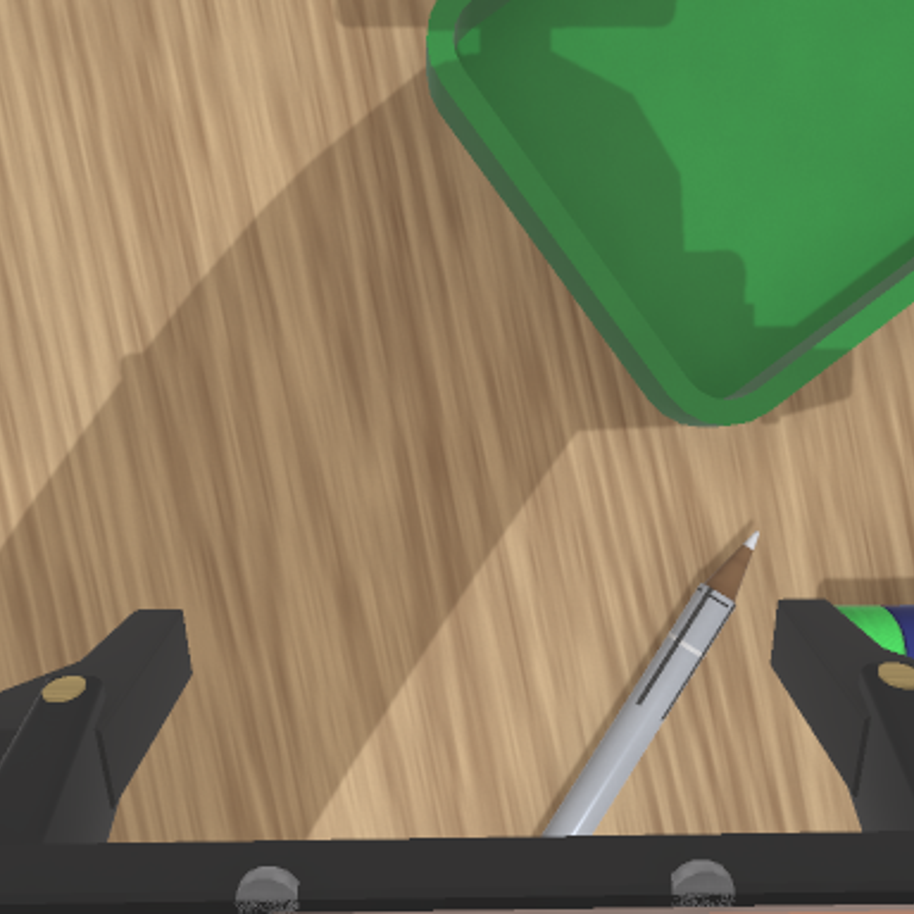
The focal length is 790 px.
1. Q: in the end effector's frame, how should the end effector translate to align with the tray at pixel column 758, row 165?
right 3 inches and up 3 inches
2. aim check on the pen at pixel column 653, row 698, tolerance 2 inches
no
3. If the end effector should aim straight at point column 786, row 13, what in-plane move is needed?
right 3 inches and up 4 inches
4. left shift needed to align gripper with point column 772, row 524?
no
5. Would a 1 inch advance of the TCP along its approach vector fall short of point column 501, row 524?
yes
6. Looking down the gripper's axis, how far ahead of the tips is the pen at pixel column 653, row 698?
2 inches
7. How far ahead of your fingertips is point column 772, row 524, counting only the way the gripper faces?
3 inches
